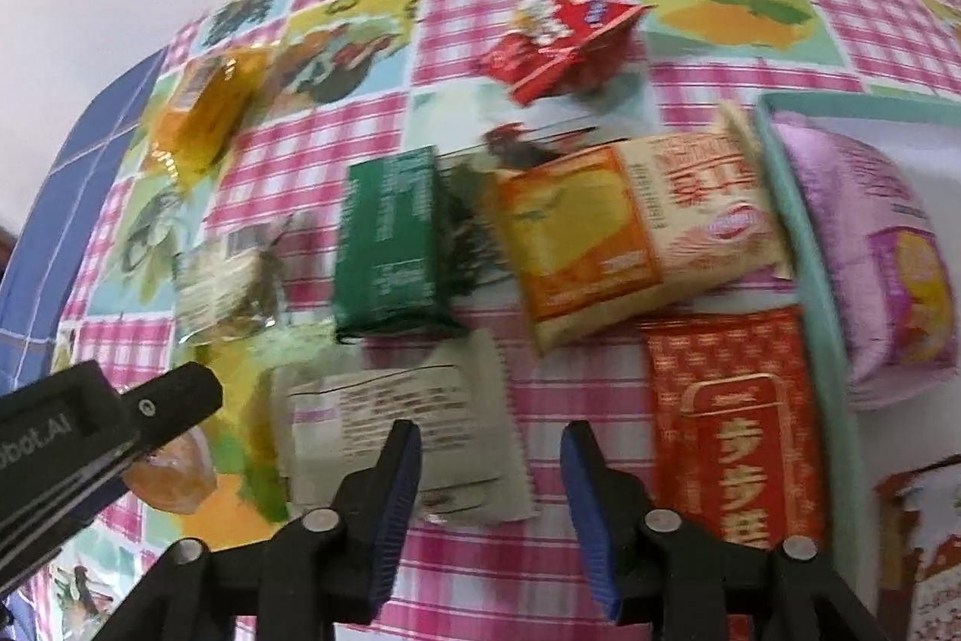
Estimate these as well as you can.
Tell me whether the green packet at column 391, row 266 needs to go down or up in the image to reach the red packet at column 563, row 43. up
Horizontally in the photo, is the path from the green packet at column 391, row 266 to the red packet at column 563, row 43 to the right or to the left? right
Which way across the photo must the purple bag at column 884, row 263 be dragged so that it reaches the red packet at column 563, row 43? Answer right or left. left
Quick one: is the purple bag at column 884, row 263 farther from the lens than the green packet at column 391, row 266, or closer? closer
